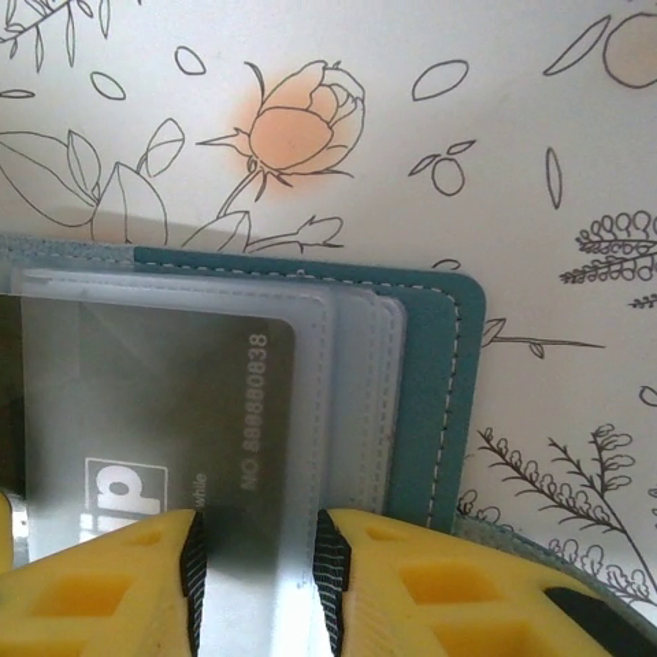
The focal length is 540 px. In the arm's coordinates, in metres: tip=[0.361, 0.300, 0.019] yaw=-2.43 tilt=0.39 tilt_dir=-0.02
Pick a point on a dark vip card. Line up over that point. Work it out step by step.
Dark vip card: at (155, 409)
Where the gripper would land: (265, 531)
Error right in the image ≈ -0.017 m
Error up in the image ≈ 0.022 m
Image right, in the arm's axes = (cos(yaw), sin(yaw)) = (cos(-2.43), sin(-2.43)) = (-0.757, -0.653)
Image up, in the arm's axes = (-sin(yaw), cos(yaw)) = (0.653, -0.757)
Move = error right * image right + error up * image up = -0.017 * (-0.757, -0.653) + 0.022 * (0.653, -0.757) = (0.027, -0.006) m
New position = tip + move = (0.361, 0.300) + (0.027, -0.006) = (0.388, 0.294) m
Distance to move = sqrt(0.027^2 + (-0.006)^2) = 0.028 m
Lined up before the move (within 0.02 m)? 0.028 >= 0.02, so no
